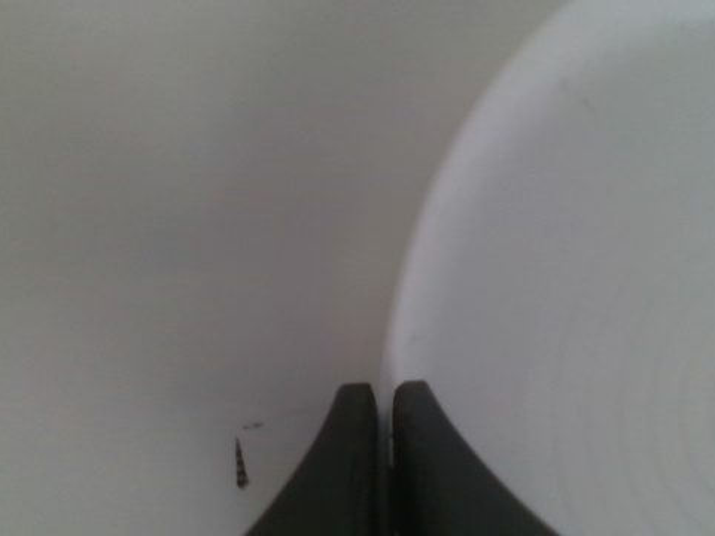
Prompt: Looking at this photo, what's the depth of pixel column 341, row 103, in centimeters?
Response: Roughly 15.4 cm from the viewpoint.

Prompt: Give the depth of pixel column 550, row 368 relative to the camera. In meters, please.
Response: 0.139 m from the camera.

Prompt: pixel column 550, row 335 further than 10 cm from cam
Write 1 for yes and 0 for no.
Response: 1

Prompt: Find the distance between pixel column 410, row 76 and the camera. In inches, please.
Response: It's roughly 6.2 in from the lens.

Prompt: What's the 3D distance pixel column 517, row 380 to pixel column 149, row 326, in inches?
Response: Roughly 3.0 in in a straight line.

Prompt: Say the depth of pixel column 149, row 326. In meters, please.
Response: 0.136 m or so.

